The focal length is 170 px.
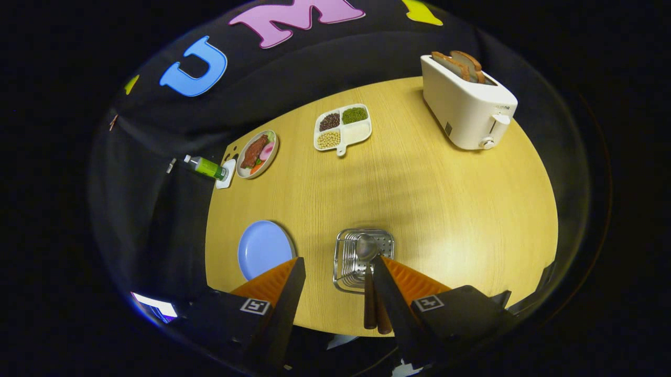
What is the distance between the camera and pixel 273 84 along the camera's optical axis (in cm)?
48.7

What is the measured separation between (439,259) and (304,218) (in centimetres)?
29.2

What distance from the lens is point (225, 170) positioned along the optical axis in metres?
0.627

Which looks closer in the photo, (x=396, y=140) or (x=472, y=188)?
(x=472, y=188)

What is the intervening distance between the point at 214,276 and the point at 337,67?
101.6cm

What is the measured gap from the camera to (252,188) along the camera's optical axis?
51.7cm

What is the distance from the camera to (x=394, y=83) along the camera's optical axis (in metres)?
0.420

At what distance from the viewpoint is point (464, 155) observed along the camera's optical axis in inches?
10.16

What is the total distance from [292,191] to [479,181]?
1.387 ft

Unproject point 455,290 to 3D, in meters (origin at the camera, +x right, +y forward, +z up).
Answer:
(0.063, 0.063, -0.059)

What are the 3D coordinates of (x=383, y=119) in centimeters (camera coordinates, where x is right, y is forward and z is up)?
(11.0, 38.4, 21.9)

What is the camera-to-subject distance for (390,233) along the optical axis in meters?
0.267

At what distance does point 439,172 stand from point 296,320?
48.0 cm

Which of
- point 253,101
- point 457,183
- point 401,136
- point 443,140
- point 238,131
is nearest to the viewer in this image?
point 457,183

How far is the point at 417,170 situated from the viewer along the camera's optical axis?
0.299 m

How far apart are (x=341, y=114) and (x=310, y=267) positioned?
0.462 meters

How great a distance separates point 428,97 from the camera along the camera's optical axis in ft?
0.950

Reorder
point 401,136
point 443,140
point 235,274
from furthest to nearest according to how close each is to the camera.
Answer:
point 235,274 > point 401,136 > point 443,140

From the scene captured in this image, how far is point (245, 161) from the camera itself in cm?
56.3

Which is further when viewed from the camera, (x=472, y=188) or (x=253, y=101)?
(x=253, y=101)

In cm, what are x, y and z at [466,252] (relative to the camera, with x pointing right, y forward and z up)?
(20.4, 20.5, -10.5)

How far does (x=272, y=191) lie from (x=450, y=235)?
45.0 cm

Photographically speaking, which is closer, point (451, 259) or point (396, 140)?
point (451, 259)
